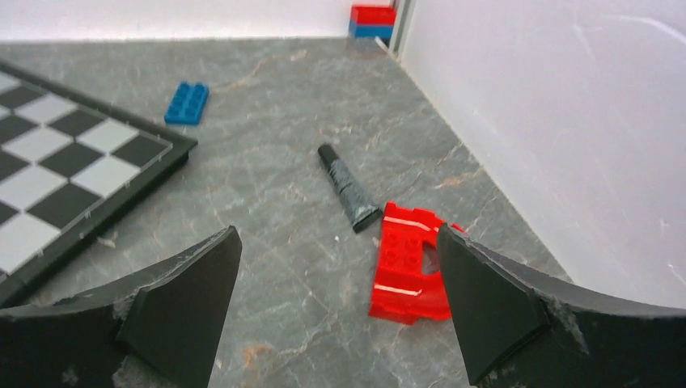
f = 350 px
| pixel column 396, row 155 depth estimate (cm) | 36.6 |
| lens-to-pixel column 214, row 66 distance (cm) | 43.9 |
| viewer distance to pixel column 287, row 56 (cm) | 47.7 |
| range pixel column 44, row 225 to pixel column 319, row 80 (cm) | 32.1 |
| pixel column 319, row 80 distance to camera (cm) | 44.7 |
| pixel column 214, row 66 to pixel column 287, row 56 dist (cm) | 9.8 |
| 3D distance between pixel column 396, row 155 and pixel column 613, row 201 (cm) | 19.3 |
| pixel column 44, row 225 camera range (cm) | 23.7 |
